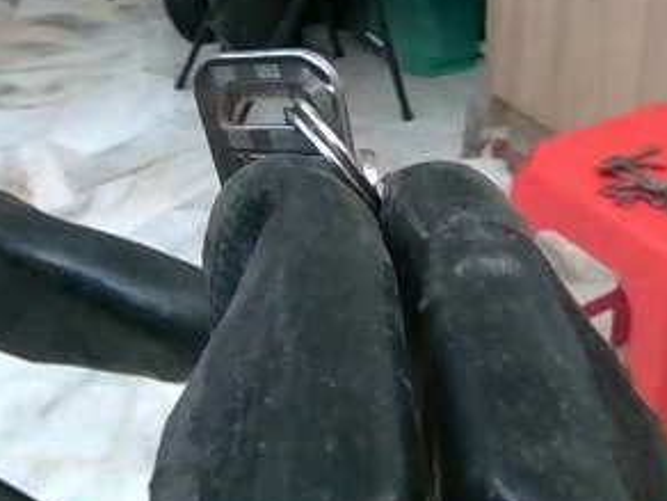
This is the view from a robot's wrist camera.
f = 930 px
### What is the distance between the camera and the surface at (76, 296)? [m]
Roughly 0.164 m.

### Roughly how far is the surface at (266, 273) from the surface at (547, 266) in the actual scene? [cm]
2.3 cm or so.

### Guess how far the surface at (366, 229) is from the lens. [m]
Roughly 0.077 m.

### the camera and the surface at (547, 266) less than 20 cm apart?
Yes.

